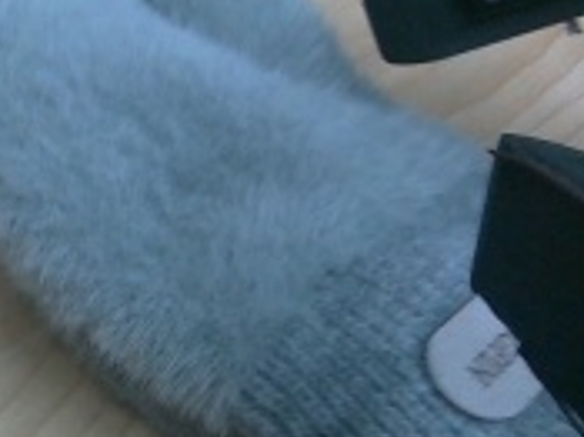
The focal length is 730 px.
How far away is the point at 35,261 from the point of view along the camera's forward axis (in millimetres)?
139

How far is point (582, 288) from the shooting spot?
89 mm

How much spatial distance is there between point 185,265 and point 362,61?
5.69 inches

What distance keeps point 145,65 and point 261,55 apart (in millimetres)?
31

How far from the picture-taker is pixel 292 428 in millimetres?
141

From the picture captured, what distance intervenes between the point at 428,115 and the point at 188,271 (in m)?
0.139

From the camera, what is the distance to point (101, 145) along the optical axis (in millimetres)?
147

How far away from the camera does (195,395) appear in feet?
0.465

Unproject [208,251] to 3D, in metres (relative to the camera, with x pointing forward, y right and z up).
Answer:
(0.147, -0.017, -0.007)

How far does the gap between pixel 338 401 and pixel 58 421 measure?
64mm

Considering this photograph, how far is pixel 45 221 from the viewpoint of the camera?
14.0cm

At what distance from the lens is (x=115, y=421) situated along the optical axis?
0.164 metres

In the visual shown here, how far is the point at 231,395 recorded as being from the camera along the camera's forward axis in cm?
14.2

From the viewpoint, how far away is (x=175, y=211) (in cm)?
14.8

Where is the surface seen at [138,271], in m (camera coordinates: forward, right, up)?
(0.142, -0.030, -0.011)

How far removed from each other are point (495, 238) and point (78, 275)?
3.04 inches

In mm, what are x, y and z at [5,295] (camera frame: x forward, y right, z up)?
(173, -71, -20)
